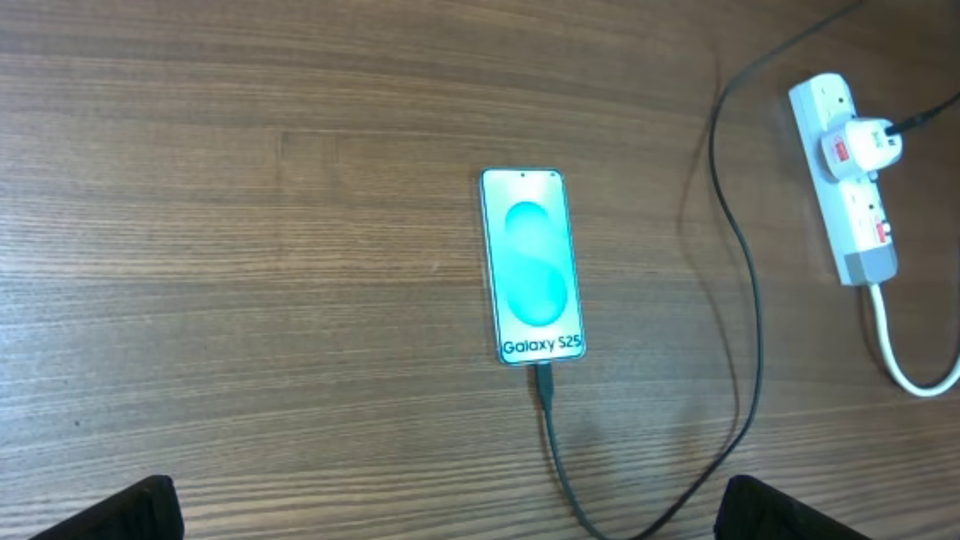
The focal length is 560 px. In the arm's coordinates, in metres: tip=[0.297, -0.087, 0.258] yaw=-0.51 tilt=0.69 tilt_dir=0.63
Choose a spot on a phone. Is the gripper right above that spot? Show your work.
Phone: at (530, 270)
Where the gripper would land: (309, 425)
Offset right in the picture ≈ 0.154 m
Offset up in the picture ≈ 0.111 m
Picture right, in the arm's axes = (cos(yaw), sin(yaw)) = (cos(-0.51), sin(-0.51)) = (0.873, -0.488)
Picture up, in the arm's axes = (-sin(yaw), cos(yaw)) = (0.488, 0.873)
Move = offset right × picture right + offset up × picture up = 0.154 × (0.873, -0.488) + 0.111 × (0.488, 0.873) = (0.189, 0.022) m
New position = tip + move = (0.297, -0.087) + (0.189, 0.022) = (0.486, -0.065) m
Length of the move = √(0.189² + 0.022²) = 0.190 m
Lined up (within 0.02 m)? 0.190 ≥ 0.02, so no
